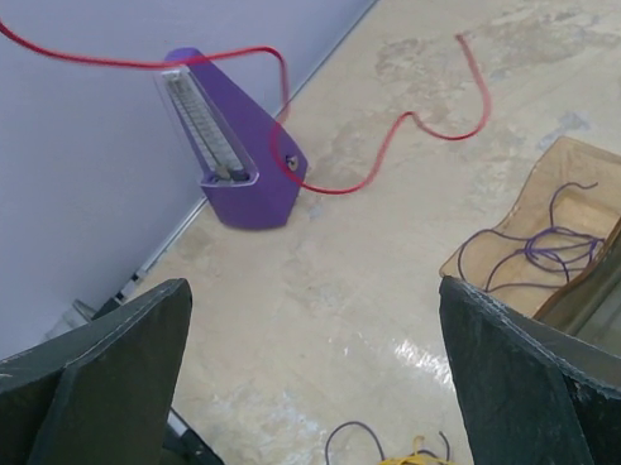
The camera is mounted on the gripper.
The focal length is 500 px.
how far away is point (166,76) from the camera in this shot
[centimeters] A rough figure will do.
47 cm

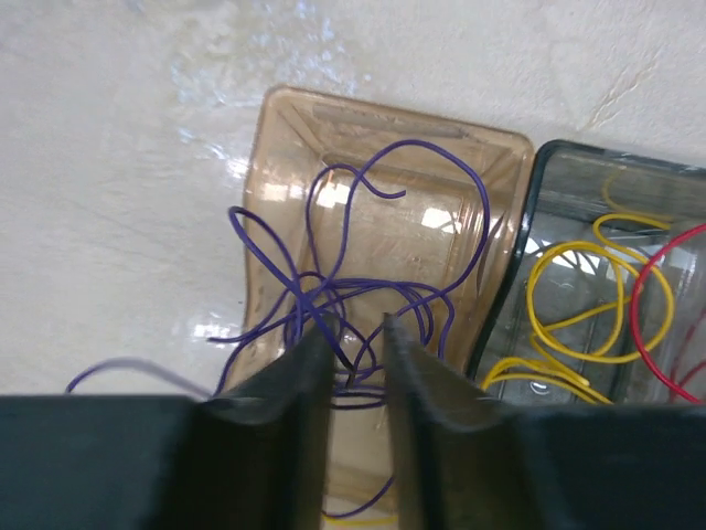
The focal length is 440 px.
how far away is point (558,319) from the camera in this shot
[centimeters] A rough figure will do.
18 cm

